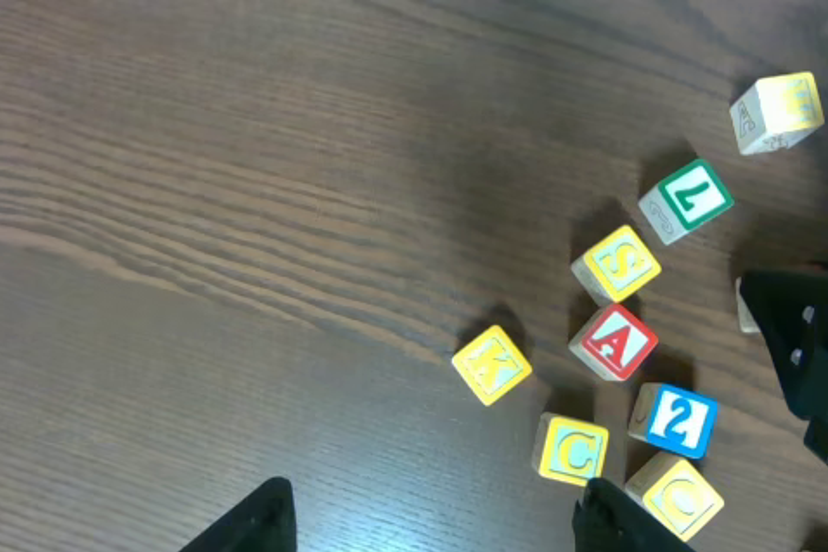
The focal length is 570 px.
[request] What's the distance from the claw tips to the block at <612, 345>?
[reply] The gap is 0.21 m.
[request] Figure out whether the yellow cube at <489, 362> lies left or right of the hand.
[reply] I'm going with right.
[request] How far ahead of your fingertips is the yellow cube at <489, 362>, counting only the way the gripper faces?
[reply] 0.17 m or so.
